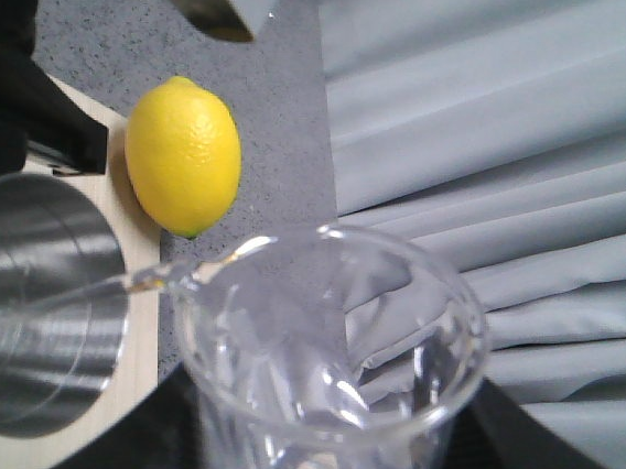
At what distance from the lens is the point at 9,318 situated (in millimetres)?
107

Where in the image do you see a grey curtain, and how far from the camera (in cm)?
(524, 145), 58.3 cm

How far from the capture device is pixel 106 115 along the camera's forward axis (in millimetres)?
314

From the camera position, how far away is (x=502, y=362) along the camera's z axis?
20.47 inches

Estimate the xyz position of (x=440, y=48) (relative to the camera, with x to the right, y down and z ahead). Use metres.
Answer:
(0.164, -0.239, 0.691)

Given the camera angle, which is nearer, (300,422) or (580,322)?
(300,422)

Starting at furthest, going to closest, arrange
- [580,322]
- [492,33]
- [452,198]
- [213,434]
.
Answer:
[492,33] → [452,198] → [580,322] → [213,434]

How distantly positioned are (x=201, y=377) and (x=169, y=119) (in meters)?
0.212

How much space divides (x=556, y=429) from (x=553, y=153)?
288 mm

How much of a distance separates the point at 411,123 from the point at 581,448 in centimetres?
38.4

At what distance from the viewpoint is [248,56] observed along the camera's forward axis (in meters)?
0.535

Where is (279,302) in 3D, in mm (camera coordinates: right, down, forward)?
(-7, 13, 105)

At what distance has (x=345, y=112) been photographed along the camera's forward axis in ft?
2.324

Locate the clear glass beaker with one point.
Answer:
[325,356]

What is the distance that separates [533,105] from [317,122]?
9.83 inches

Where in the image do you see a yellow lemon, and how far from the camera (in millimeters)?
(183,155), 282 millimeters

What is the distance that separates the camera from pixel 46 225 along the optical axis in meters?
0.108

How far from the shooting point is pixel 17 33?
0.452 ft

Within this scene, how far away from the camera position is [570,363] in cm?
49.1

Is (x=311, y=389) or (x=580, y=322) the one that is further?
(x=580, y=322)
